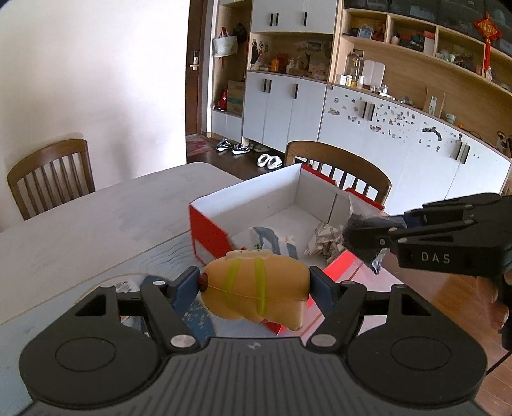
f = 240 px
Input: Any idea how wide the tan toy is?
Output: 1.7 in
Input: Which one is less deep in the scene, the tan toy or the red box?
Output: the tan toy
